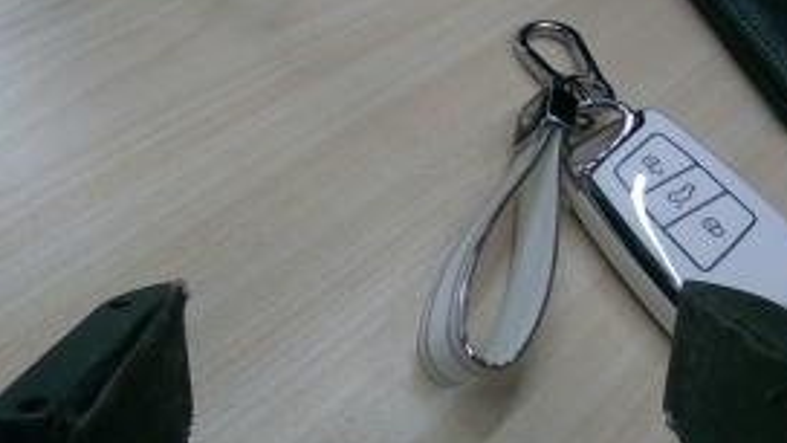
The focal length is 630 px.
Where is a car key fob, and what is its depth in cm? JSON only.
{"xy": [678, 221], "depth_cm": 15.1}
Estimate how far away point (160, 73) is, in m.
0.198
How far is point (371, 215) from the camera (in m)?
0.169
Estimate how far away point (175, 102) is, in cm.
19.1
